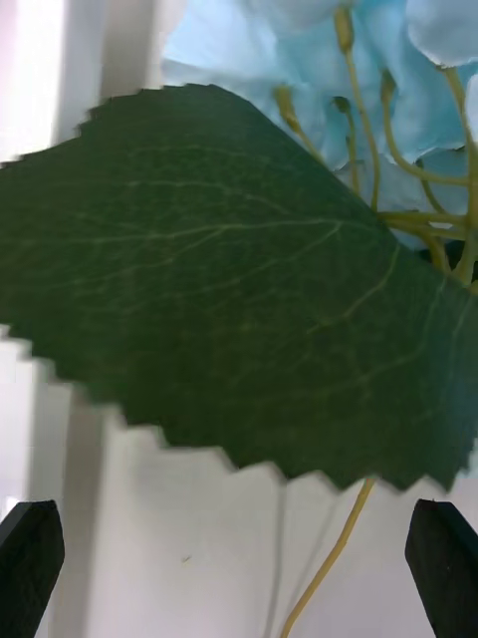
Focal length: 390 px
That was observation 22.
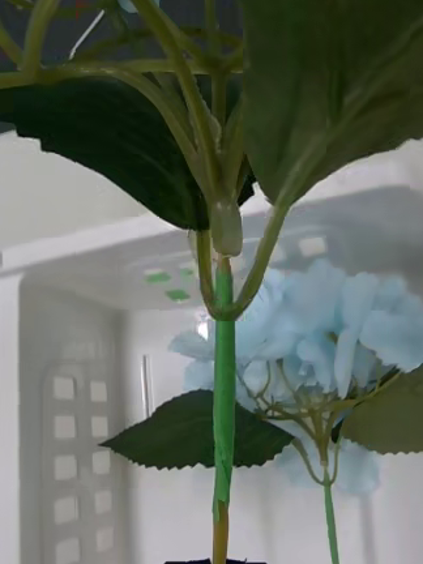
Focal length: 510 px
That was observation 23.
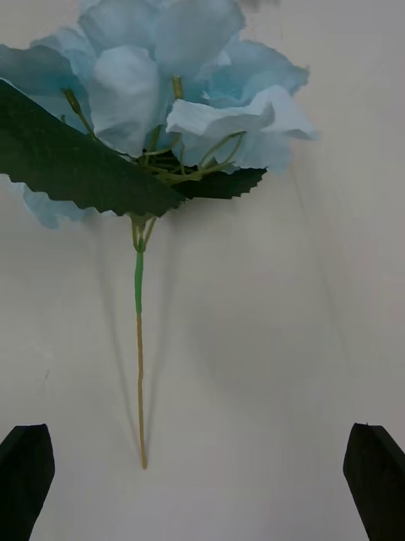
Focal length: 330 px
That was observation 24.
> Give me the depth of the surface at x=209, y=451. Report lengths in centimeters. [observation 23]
The depth is 26.7 cm.
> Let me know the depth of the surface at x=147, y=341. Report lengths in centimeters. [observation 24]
The camera is 24.1 cm from the surface at x=147, y=341.
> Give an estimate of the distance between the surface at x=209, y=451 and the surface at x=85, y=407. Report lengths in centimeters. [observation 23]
Straight line: 11.8 cm.
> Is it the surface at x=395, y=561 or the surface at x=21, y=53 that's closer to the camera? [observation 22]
The surface at x=21, y=53 is closest.
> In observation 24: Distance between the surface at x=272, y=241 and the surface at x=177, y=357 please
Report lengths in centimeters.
Roughly 11.2 cm.
